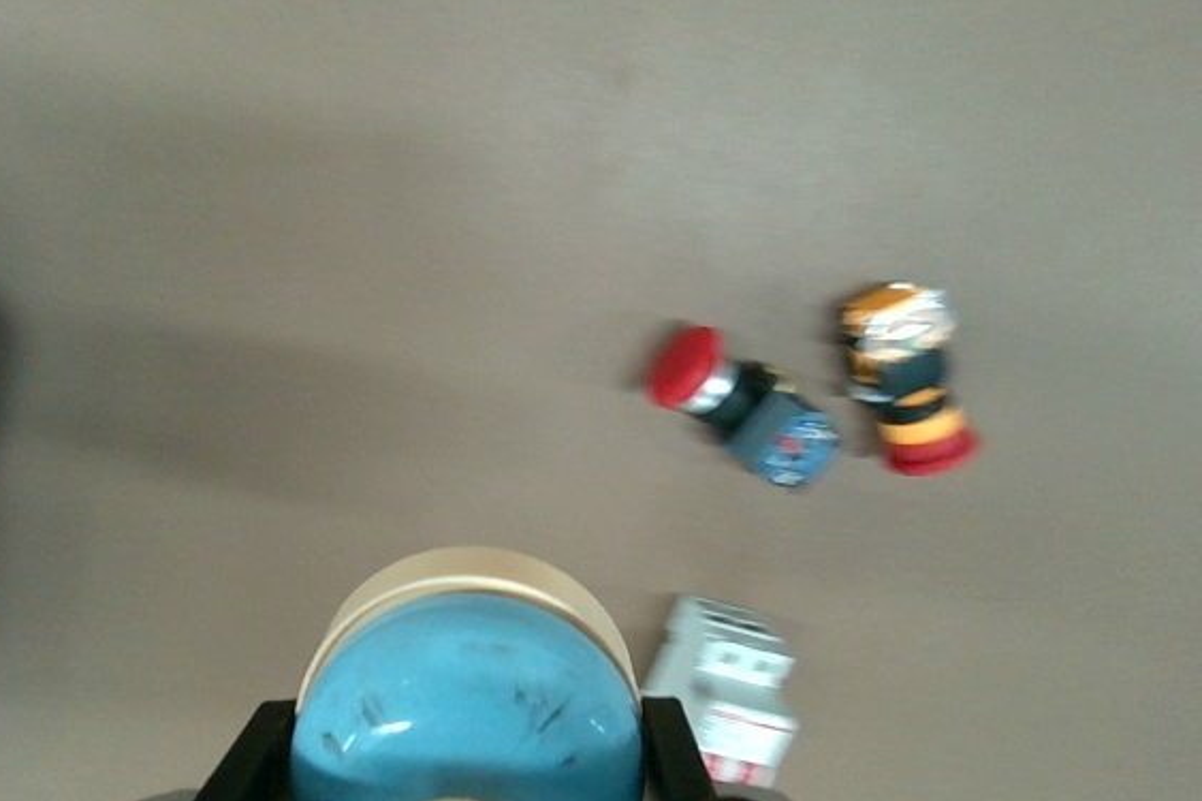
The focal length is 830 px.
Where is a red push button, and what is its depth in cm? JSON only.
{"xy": [741, 404], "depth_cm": 33.3}
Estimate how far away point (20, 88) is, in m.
0.299
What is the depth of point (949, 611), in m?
0.411
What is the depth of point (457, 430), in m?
0.357
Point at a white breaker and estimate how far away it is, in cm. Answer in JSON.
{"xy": [729, 686], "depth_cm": 35.4}
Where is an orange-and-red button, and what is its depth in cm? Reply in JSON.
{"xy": [904, 404], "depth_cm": 34.3}
